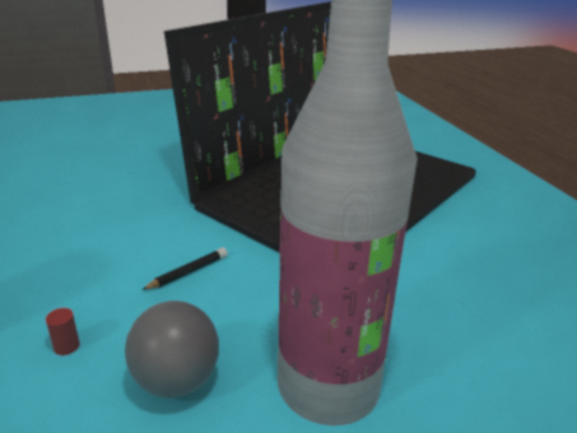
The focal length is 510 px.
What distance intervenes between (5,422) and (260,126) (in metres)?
0.425

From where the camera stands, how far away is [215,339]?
0.361 m

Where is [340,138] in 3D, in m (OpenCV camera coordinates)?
(0.026, -0.040, 0.260)

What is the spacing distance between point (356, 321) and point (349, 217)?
2.88 inches

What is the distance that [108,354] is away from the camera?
0.404 meters

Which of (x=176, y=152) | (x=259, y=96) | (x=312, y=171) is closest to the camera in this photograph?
(x=312, y=171)

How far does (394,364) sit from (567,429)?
11.9cm

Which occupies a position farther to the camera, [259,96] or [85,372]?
[259,96]

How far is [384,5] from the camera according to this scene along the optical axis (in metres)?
0.243

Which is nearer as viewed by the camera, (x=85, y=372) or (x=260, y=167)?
(x=85, y=372)

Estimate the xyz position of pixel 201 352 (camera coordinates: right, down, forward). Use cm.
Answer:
(-5.8, 9.1, 34.5)

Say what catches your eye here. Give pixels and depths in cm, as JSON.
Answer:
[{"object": "ball", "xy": [172, 349], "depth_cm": 33.5}, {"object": "pen", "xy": [186, 269], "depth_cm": 48.9}, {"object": "cylinder", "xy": [63, 331], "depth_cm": 39.0}]

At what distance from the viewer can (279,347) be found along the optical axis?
36.0 cm

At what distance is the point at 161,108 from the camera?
914 millimetres

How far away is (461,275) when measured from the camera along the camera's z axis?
50.8 cm

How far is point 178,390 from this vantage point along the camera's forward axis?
344mm

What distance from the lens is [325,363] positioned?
32.8cm

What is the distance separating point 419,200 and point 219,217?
0.235 metres
